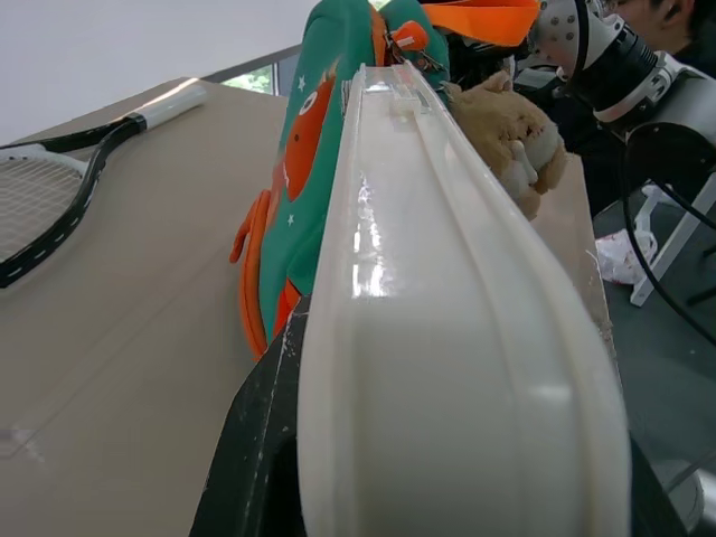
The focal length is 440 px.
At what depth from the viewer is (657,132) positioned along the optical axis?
34.3 centimetres

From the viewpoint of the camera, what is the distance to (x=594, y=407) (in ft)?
0.22

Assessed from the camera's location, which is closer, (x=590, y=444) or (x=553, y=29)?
(x=590, y=444)

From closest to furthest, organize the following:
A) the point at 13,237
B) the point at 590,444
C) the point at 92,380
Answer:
1. the point at 590,444
2. the point at 92,380
3. the point at 13,237

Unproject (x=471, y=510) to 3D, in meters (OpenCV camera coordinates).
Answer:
(0.016, 0.034, 0.062)

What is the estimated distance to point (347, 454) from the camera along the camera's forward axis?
0.07m

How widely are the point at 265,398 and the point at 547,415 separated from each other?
0.04 metres

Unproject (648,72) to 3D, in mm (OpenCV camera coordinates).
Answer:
(224, -153, 337)

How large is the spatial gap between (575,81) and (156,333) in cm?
39.6

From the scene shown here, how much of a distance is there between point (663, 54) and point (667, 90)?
3.0 cm

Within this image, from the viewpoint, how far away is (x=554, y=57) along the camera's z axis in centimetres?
34.2

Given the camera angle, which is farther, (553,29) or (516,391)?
(553,29)

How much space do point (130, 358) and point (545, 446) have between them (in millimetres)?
347

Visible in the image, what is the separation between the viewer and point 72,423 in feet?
0.97

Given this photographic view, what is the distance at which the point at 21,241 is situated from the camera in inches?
17.33

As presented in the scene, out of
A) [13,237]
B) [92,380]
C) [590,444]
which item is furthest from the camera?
[13,237]

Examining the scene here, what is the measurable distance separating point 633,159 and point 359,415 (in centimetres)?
39.1

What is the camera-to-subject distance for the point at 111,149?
56.5cm

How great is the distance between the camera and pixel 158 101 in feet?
2.21

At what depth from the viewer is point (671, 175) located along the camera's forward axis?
35.0 centimetres

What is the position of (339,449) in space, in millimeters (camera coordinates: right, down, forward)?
(-3, 27, 67)

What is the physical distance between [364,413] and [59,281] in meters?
0.44

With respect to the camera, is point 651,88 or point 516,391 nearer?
point 516,391
